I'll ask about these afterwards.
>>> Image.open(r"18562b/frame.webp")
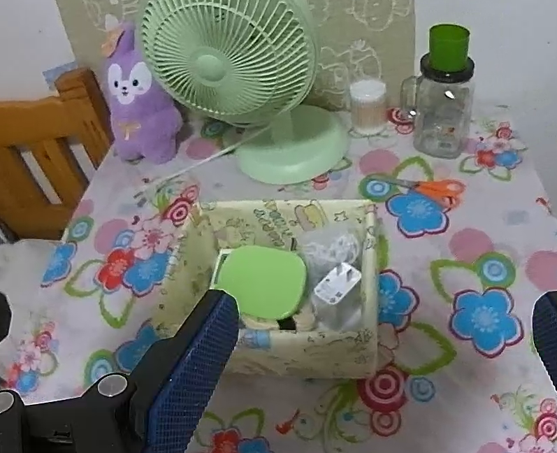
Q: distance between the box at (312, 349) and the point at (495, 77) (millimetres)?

548 millimetres

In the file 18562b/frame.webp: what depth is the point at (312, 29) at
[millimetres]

402 millimetres

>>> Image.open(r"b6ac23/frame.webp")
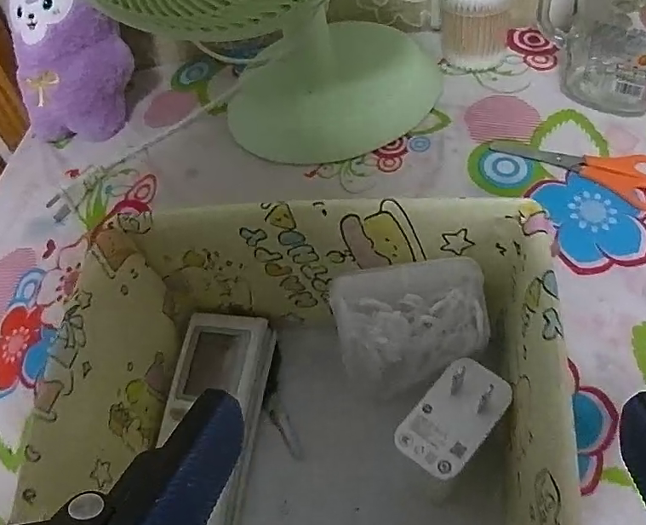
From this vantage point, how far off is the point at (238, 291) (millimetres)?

258 millimetres

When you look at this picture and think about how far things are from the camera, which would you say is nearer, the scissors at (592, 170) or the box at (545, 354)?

the box

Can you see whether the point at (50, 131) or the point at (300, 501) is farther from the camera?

the point at (50, 131)

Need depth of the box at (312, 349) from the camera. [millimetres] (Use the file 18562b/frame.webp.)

349 millimetres

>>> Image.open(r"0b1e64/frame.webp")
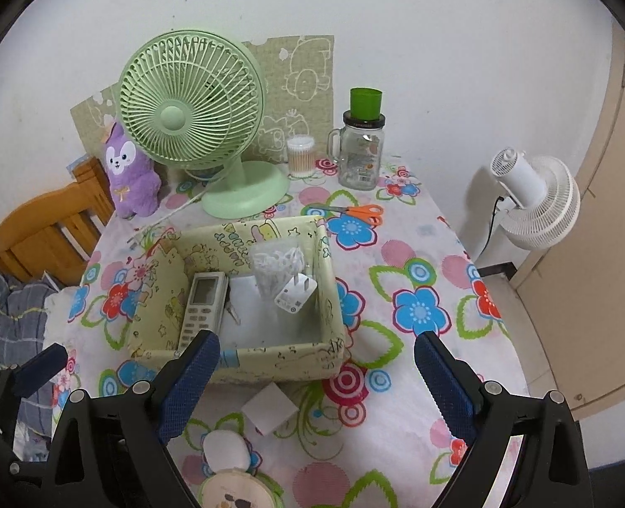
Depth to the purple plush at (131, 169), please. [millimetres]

396 millimetres

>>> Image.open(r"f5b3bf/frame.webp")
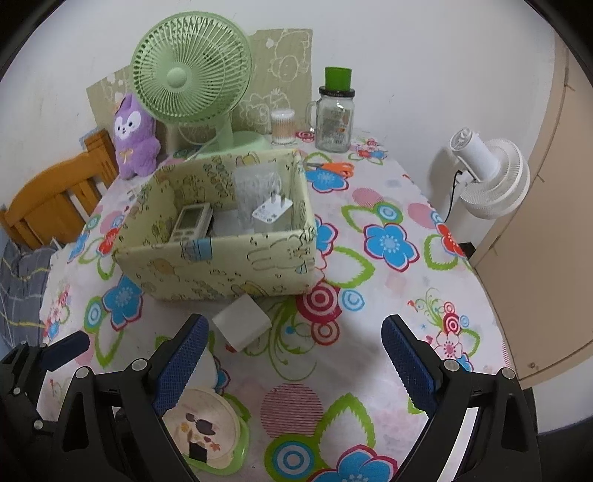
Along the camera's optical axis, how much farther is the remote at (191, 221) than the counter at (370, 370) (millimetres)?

86 millimetres

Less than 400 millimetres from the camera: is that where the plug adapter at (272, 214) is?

yes

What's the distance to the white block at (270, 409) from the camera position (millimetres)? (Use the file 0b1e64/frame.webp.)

216 millimetres

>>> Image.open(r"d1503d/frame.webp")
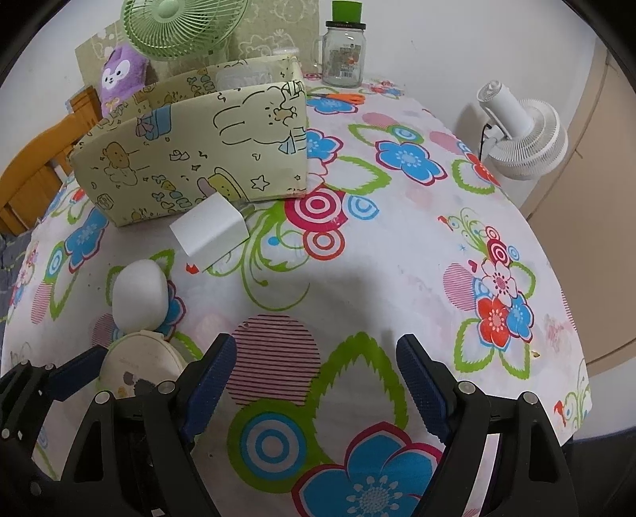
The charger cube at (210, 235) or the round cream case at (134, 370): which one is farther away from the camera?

the charger cube

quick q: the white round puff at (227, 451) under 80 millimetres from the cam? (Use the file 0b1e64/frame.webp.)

no

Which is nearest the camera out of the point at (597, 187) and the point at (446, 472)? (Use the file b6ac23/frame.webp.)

the point at (446, 472)

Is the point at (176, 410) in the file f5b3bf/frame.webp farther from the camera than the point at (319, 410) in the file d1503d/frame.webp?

yes

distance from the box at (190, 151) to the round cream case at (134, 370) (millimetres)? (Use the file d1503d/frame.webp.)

141 millimetres

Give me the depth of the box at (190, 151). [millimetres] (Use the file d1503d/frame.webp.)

133 millimetres

